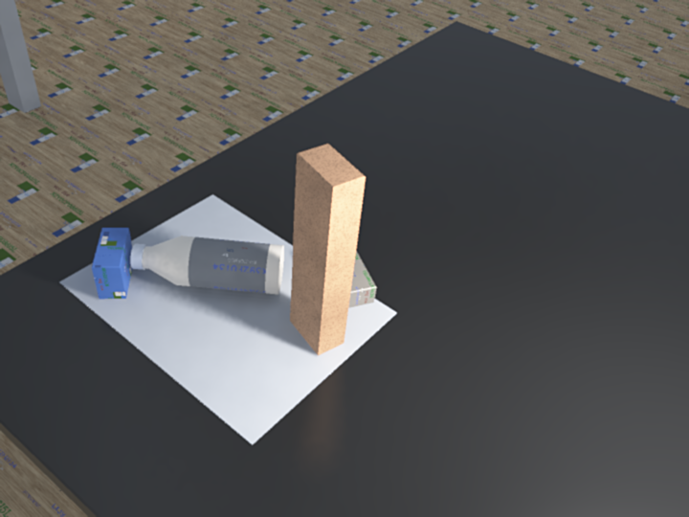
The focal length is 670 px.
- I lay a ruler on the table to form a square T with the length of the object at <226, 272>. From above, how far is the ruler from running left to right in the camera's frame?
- ~88 deg
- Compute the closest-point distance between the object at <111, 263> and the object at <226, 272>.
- ~5 mm
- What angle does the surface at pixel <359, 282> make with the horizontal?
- ~0 deg
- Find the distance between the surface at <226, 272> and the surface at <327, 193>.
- ~221 mm
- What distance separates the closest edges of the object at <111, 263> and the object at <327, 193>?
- ~193 mm
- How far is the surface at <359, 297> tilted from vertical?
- ~0 deg
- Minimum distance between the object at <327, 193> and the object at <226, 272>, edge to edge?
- ~29 mm
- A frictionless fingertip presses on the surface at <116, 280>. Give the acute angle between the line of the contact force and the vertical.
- ~90 deg
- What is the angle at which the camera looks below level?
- ~43 deg
